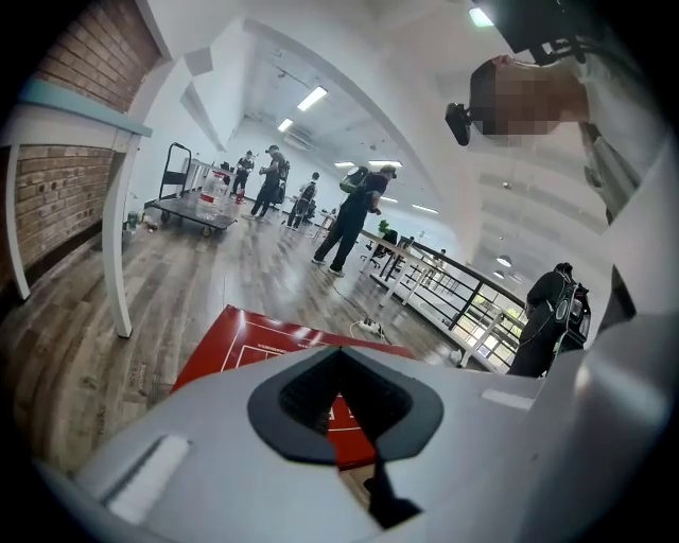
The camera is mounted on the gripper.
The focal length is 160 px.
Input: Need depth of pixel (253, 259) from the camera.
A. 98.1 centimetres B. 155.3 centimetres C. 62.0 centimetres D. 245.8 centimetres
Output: B
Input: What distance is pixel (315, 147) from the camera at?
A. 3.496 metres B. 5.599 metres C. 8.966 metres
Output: B
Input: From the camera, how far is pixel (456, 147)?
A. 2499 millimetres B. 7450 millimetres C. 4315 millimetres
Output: A
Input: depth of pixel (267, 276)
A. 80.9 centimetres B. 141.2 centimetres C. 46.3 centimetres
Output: B
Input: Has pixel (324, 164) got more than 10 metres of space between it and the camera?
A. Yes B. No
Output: B
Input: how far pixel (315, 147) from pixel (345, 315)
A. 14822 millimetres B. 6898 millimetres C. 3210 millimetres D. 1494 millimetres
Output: B
